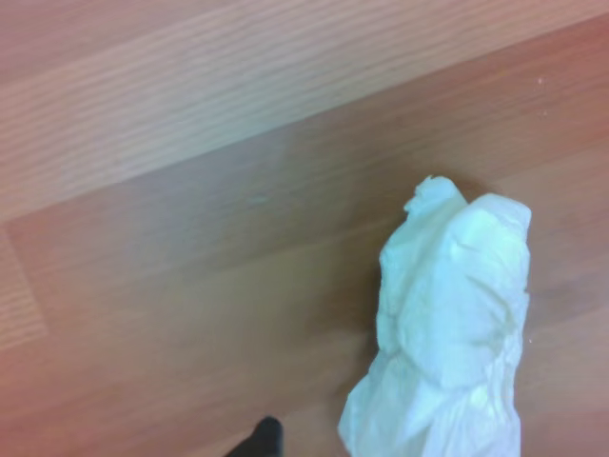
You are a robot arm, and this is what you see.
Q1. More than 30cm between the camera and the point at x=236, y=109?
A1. no

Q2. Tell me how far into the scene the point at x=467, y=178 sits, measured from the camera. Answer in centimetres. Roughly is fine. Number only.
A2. 18

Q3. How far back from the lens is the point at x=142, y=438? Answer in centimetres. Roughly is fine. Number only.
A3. 19

